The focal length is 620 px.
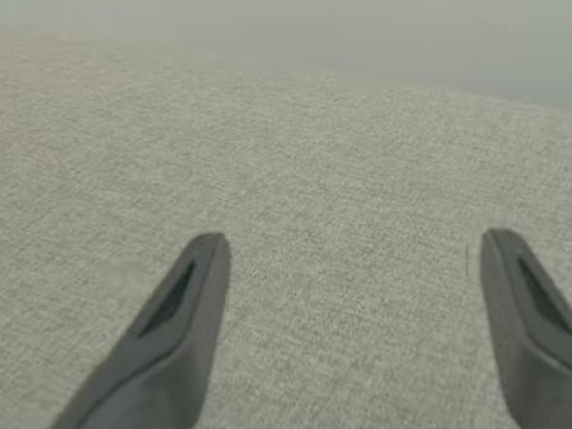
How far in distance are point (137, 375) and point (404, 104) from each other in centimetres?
22.9

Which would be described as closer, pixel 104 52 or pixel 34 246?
pixel 34 246

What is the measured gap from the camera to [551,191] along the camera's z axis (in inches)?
8.10

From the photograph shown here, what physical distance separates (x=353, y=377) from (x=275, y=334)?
2.4 centimetres

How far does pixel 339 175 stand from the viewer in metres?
0.223

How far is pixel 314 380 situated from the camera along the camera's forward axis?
14.7 centimetres

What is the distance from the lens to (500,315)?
91 millimetres

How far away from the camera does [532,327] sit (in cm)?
8.2

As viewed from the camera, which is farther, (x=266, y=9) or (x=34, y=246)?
(x=266, y=9)

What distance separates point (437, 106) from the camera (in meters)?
0.280

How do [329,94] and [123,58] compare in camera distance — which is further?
[123,58]

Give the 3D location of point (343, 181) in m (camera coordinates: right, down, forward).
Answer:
(0.020, -0.012, 0.220)

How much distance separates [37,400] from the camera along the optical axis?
15.2cm

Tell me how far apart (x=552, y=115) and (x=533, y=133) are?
2.5 cm

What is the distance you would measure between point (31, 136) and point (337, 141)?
12.8cm

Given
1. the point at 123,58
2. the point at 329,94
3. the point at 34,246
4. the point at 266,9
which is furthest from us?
the point at 266,9

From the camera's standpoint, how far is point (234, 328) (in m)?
0.163

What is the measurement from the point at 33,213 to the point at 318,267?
103 millimetres

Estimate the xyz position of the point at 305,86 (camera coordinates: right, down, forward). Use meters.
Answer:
(0.009, -0.063, 0.306)

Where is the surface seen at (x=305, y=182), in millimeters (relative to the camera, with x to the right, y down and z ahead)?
(7, -11, 220)

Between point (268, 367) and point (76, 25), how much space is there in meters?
0.773

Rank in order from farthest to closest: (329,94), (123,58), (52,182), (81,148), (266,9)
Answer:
(266,9)
(123,58)
(329,94)
(81,148)
(52,182)

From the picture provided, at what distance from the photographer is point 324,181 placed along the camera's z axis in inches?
8.69
